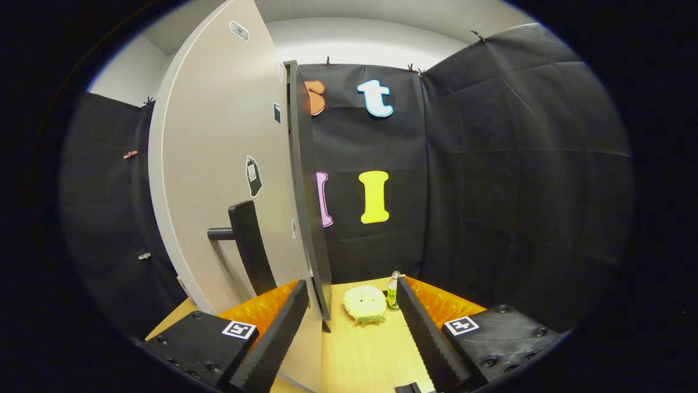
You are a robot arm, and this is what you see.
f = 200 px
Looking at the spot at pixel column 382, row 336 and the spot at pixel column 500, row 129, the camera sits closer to the spot at pixel column 382, row 336.
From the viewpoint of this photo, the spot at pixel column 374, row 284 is 0.844 meters away.
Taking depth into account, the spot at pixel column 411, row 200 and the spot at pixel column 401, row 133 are 0.467 meters apart.
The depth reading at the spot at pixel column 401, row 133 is 1.109 meters.
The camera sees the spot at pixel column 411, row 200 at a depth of 1.164 meters.
